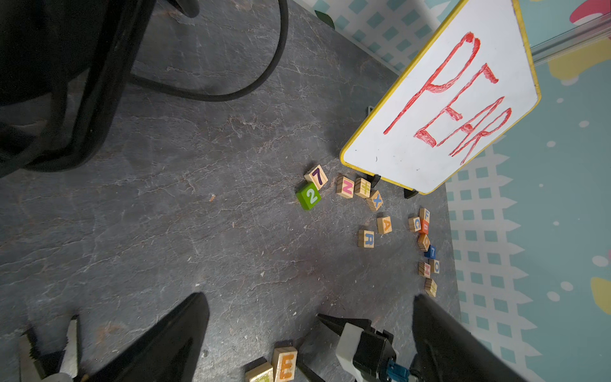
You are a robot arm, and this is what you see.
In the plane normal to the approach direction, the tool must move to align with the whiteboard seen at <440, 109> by 21.7 cm right and 3.4 cm up.
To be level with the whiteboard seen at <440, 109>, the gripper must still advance 30.1 cm.
